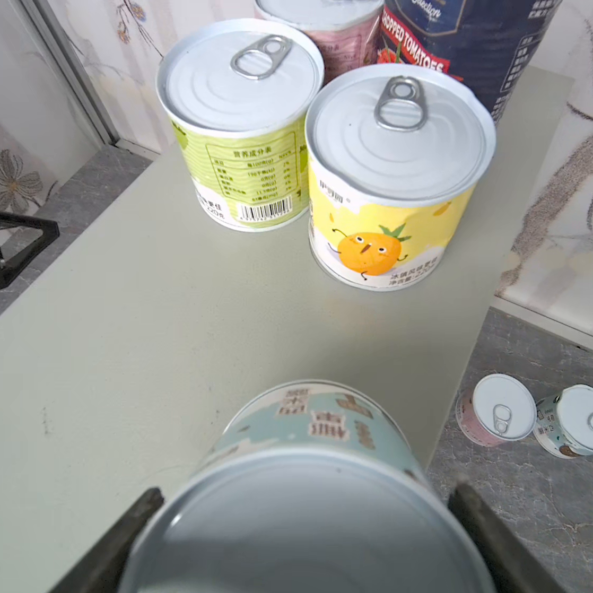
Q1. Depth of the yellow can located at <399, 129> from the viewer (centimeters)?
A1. 14.6 cm

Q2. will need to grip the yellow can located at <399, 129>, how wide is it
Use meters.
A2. 0.064 m

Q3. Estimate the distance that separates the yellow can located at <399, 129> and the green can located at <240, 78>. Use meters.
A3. 0.076 m

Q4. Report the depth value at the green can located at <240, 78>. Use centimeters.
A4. 16.3 cm

